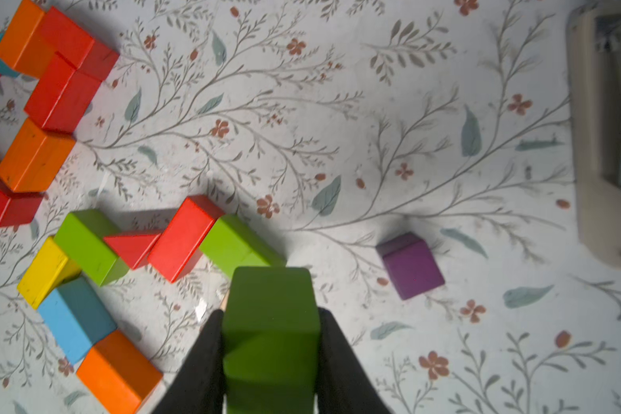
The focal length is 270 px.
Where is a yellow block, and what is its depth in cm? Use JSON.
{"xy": [52, 270], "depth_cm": 23.3}
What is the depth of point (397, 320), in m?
0.200
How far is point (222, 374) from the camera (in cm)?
8.2
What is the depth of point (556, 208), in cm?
18.2
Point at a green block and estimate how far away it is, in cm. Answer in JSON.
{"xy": [86, 226], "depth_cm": 22.9}
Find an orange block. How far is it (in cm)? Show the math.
Location: (39, 150)
Edge pixels: (15, 192), (50, 132)
Apparent span = sqrt((50 - 15)^2 + (192 - 132)^2) = 69 px
Physical span: about 6.2 cm
Depth = focal length * physical span / apparent span = 270 * 6.2 / 69 = 24.3 cm
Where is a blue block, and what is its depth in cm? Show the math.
Location: (76, 316)
Edge pixels: (56, 288), (93, 344)
Apparent span = sqrt((93 - 56)^2 + (344 - 288)^2) = 67 px
Physical span: about 5.7 cm
Depth = focal length * physical span / apparent span = 270 * 5.7 / 67 = 23.0 cm
